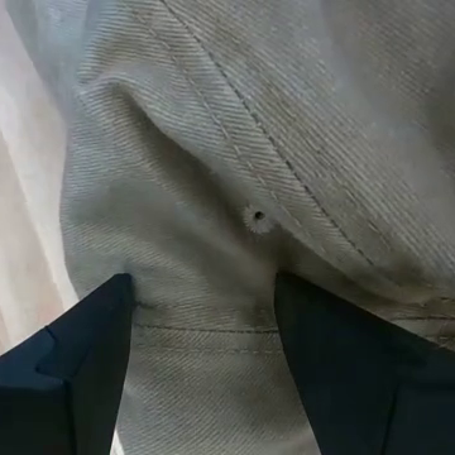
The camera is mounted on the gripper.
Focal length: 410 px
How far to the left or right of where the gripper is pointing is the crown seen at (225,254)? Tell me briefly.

Looks like 0.3cm right.

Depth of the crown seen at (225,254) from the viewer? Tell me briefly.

10.8cm, roughly.

